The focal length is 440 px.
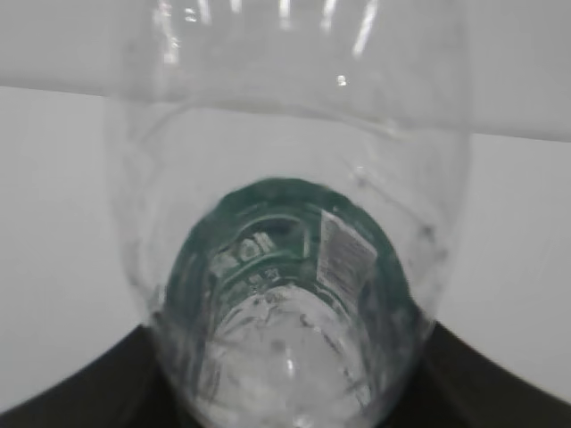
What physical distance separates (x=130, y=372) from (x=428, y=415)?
5.0 cm

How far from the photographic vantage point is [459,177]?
415 millimetres

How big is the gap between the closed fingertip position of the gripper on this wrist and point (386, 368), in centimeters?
3.4

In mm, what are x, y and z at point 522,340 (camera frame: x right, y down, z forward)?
(148, 90, 279)

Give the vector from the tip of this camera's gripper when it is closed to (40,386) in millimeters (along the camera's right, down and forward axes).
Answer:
(-136, 79, 123)

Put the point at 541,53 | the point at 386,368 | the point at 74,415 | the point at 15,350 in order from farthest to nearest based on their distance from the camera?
the point at 541,53, the point at 15,350, the point at 386,368, the point at 74,415

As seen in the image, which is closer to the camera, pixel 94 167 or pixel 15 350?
pixel 15 350

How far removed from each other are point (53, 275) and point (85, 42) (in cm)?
28.2

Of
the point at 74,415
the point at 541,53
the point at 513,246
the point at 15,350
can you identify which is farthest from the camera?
the point at 541,53

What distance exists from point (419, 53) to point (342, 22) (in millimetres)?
83

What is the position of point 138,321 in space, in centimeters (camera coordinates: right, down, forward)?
(-9.5, 7.8, 28.0)

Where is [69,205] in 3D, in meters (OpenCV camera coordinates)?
(-0.177, 0.006, 0.357)

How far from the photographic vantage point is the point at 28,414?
0.201 feet

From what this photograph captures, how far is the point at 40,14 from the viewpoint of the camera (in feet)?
1.49

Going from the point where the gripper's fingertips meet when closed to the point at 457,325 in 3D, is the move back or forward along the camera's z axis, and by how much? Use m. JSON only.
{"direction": "forward", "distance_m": 0.165}

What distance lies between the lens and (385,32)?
1.408ft

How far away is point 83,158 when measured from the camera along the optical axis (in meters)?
0.41

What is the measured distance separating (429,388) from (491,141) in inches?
17.13

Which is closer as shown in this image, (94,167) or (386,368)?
(386,368)

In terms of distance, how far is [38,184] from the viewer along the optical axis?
375mm

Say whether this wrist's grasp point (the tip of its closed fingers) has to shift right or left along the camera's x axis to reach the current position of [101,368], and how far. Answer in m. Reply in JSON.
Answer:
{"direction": "left", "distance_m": 0.030}

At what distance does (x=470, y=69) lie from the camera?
445 millimetres

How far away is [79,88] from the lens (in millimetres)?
512

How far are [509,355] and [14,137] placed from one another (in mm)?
456

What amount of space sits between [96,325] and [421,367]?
0.25m

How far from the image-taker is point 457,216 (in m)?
0.38

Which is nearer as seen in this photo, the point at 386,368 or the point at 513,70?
the point at 386,368
